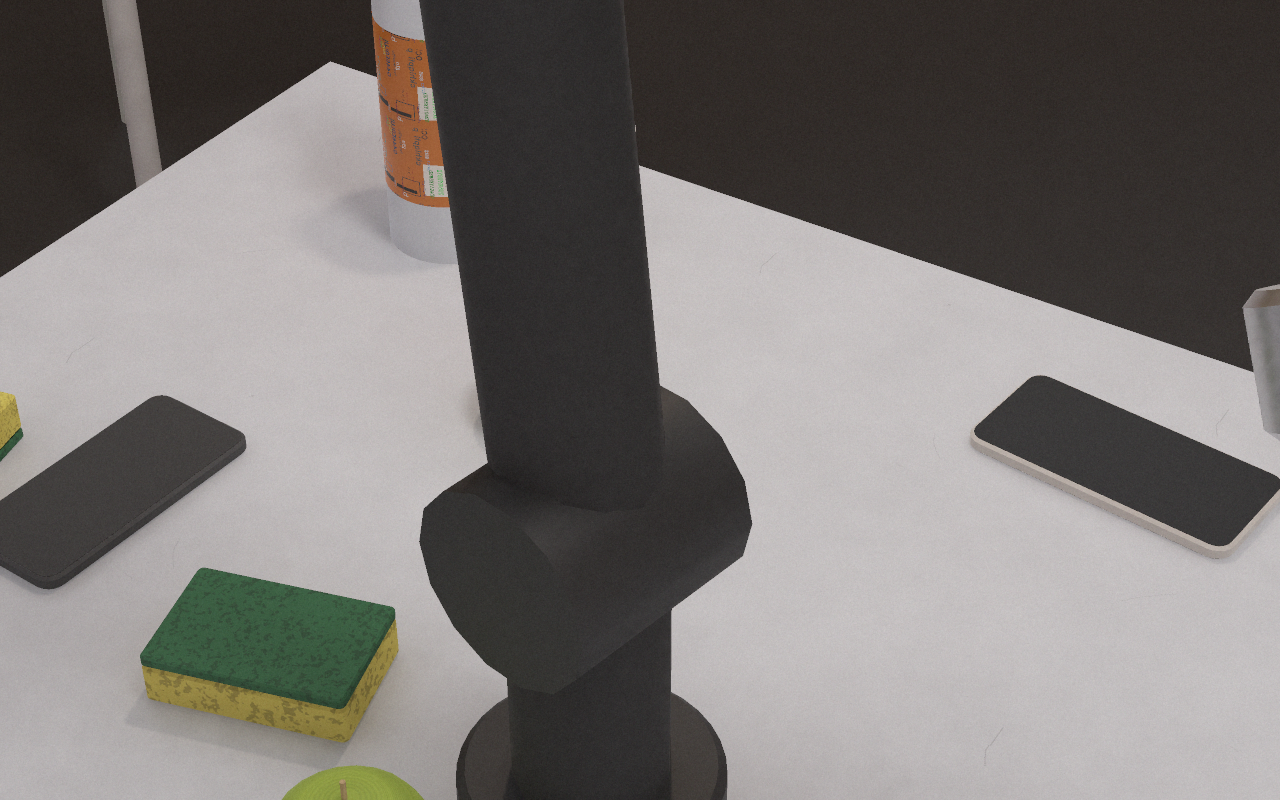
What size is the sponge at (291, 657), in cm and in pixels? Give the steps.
True size ≈ 10.7 cm
Edge pixels: (158, 628), (382, 678)
Apparent size = sqrt((382 - 158)^2 + (678 - 628)^2) = 230 px
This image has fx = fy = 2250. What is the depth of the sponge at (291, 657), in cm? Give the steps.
Distance = focal length * true size / apparent size = 2250 * 10.7 / 230 = 104.7 cm
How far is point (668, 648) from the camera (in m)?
0.920
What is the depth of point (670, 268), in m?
1.340
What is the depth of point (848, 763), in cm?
102.4
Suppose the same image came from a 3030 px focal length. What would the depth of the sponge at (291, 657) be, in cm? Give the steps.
Distance = focal length * true size / apparent size = 3030 * 10.7 / 230 = 141.0 cm
